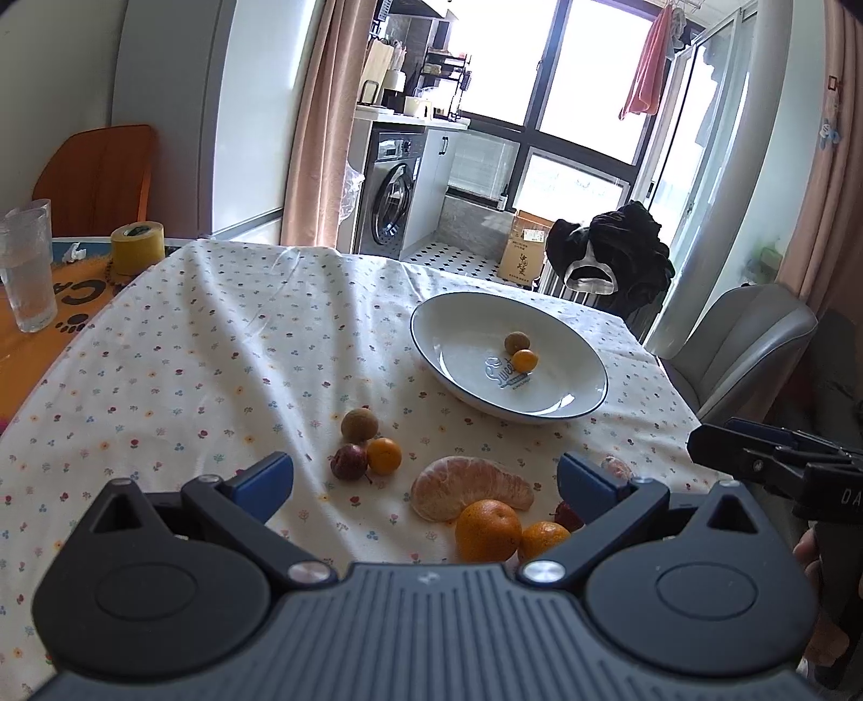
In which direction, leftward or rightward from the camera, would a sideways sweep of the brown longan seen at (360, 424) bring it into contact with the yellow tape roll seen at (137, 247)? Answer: Leftward
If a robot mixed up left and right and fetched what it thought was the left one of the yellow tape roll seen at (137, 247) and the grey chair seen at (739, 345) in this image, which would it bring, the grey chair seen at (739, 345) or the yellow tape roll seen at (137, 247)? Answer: The grey chair
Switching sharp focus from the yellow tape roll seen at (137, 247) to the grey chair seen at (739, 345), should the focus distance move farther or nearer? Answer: Farther
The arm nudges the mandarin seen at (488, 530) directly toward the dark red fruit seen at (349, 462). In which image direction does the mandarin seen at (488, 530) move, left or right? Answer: Left
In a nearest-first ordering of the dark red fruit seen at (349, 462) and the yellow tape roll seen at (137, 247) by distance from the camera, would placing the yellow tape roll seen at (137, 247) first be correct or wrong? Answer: Wrong
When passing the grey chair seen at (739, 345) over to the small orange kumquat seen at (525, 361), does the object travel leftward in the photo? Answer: Yes
